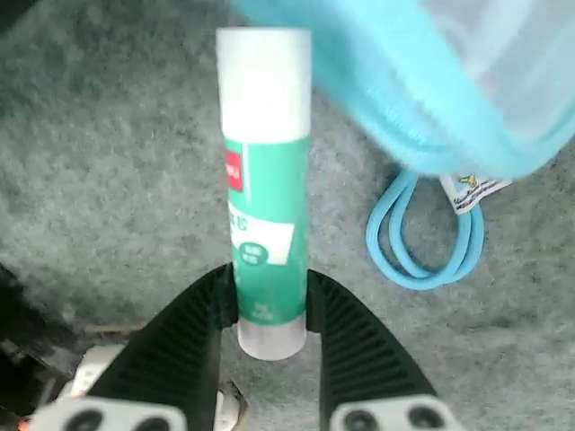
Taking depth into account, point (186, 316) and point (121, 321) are 15.5cm apart.
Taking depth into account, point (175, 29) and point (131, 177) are 6.9cm apart.
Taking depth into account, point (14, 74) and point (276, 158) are 14.6cm apart.
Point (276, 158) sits 8.9cm from the camera.
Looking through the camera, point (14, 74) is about 16.9cm away.
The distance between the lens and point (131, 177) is 19.0cm.
